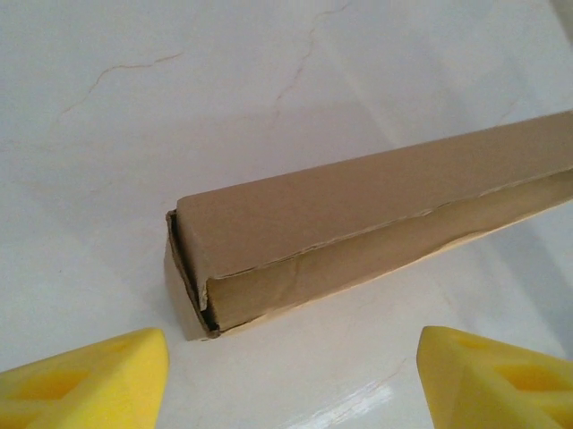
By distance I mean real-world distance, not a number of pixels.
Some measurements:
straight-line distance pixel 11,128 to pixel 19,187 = 4.9 centimetres
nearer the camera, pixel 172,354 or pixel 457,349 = pixel 457,349
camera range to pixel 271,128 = 34.5 centimetres
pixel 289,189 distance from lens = 14.6 centimetres
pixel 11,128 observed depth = 26.9 centimetres
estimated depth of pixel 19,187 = 26.1 centimetres
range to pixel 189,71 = 33.3 centimetres
